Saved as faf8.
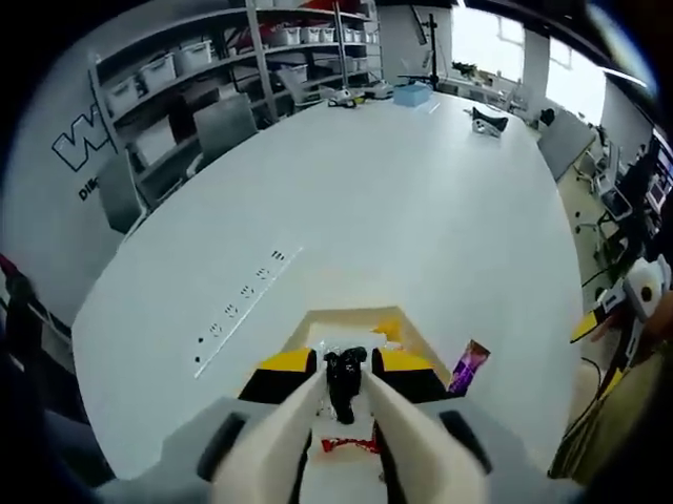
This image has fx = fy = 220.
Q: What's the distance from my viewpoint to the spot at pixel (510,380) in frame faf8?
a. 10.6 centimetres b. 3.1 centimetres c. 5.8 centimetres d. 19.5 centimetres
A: d.
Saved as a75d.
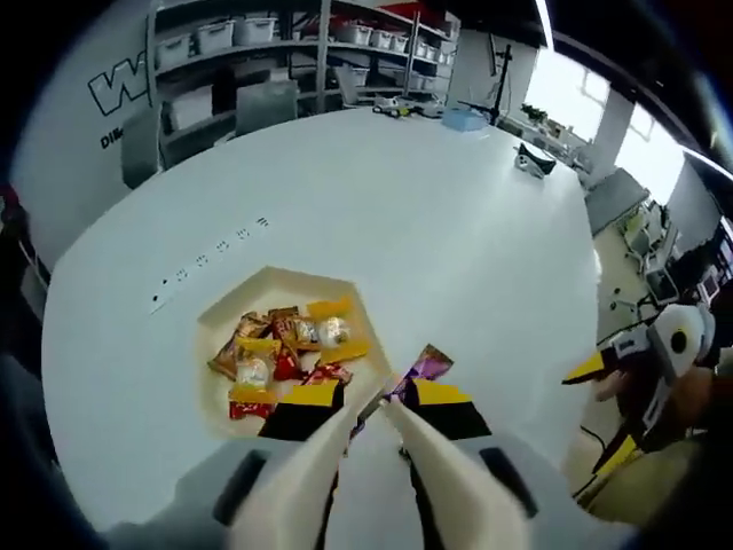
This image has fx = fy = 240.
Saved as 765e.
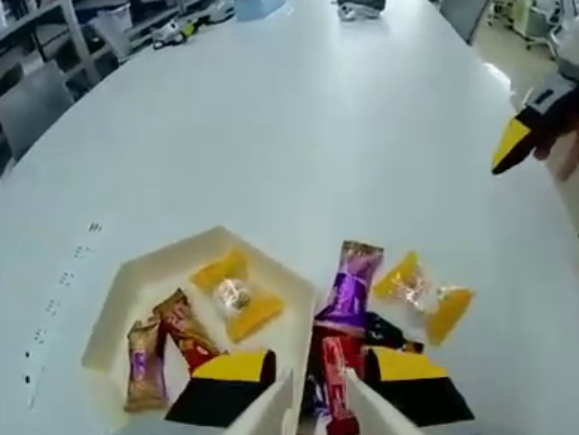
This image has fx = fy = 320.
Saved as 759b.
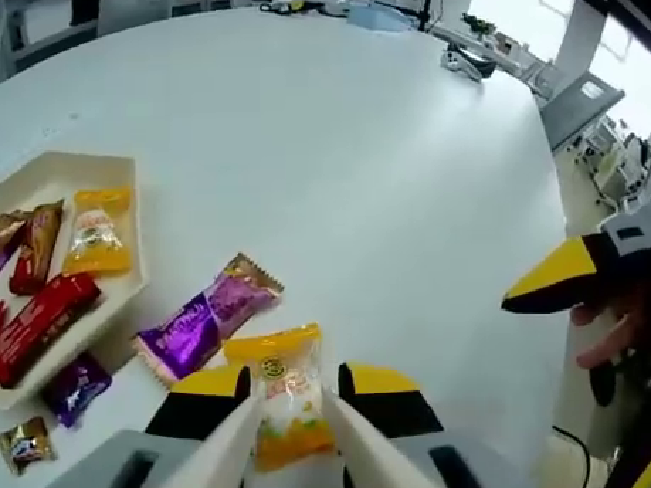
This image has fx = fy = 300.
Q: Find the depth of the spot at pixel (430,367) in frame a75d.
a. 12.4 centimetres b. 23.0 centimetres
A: b.
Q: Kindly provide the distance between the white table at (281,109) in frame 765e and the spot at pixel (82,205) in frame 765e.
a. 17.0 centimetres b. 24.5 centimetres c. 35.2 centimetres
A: c.
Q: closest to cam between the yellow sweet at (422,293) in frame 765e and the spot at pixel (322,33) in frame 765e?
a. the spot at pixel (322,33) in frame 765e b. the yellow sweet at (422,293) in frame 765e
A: b.
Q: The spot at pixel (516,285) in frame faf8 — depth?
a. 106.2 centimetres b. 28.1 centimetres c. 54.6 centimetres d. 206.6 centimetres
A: b.
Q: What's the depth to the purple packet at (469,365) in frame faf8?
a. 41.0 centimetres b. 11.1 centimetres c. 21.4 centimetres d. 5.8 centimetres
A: c.
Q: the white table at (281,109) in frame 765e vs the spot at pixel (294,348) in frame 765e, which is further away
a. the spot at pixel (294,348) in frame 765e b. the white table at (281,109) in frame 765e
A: b.
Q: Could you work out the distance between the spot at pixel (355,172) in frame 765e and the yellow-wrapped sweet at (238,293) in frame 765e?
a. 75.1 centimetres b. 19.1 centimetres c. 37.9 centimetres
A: b.
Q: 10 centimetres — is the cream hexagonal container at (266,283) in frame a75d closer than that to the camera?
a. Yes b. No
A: b.
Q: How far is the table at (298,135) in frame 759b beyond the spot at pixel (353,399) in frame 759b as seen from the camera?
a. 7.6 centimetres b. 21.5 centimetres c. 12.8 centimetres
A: b.
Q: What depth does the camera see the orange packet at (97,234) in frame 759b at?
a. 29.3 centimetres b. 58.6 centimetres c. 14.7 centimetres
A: c.
